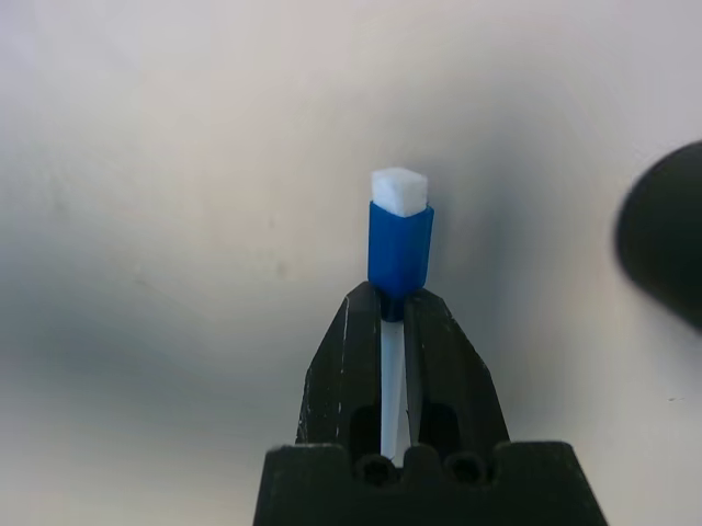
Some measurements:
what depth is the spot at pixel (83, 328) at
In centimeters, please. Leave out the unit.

15.6

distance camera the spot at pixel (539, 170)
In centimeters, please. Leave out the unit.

14.3

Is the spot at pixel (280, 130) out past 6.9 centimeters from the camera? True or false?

true

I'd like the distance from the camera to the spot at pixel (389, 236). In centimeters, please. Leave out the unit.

11.4

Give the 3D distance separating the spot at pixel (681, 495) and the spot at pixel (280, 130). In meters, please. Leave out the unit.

0.251

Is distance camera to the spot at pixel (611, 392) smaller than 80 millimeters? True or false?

false

